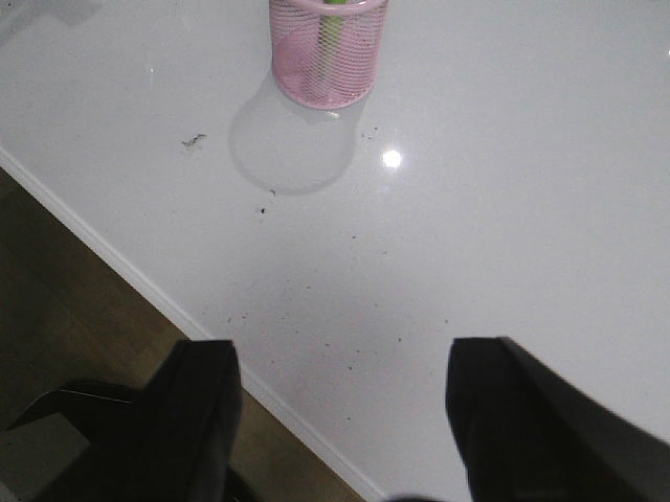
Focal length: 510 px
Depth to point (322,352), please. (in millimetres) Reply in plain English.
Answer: Point (322,352) sits 322 mm from the camera.
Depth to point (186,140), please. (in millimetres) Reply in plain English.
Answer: Point (186,140) sits 374 mm from the camera.
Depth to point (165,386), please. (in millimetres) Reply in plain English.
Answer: Point (165,386) sits 92 mm from the camera.
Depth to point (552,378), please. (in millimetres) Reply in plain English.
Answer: Point (552,378) sits 90 mm from the camera.
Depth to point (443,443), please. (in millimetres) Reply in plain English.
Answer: Point (443,443) sits 305 mm from the camera.
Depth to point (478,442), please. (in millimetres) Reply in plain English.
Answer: Point (478,442) sits 94 mm from the camera.
